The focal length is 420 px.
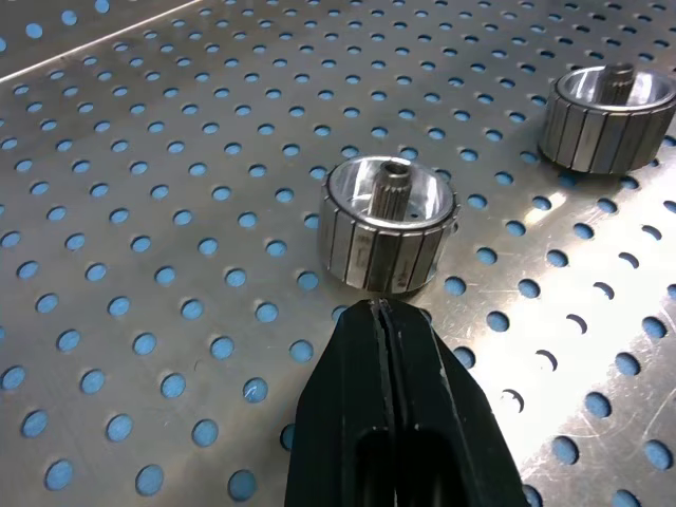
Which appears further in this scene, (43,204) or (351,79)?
(351,79)

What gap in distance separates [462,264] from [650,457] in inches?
2.69

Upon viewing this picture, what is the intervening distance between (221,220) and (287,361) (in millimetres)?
57

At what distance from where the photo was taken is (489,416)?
6.5 cm

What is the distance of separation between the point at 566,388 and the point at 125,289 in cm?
13.1

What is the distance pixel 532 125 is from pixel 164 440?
0.175m

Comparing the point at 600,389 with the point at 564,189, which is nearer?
the point at 600,389

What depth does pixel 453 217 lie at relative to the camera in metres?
0.115

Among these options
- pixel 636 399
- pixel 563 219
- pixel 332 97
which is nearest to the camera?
pixel 636 399

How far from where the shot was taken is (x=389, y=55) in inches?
7.83

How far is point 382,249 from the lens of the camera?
0.113 meters

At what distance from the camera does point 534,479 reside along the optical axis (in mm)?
99

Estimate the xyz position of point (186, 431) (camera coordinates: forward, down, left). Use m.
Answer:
(0.106, 0.045, 0.039)

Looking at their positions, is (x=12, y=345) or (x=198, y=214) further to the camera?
(x=198, y=214)

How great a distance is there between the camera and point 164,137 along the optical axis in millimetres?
167

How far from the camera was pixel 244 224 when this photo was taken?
0.143m

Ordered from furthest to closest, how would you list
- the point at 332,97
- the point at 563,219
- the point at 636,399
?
the point at 332,97 > the point at 563,219 > the point at 636,399

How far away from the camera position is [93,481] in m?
0.100

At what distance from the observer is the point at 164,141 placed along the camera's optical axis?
0.167 m

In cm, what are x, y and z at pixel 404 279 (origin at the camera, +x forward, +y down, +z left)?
(11.9, 0.7, -1.9)

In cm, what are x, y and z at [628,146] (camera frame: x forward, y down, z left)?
(14.2, -3.8, -10.0)

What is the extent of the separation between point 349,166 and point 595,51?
16.4 cm

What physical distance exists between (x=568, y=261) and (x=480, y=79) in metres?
0.100
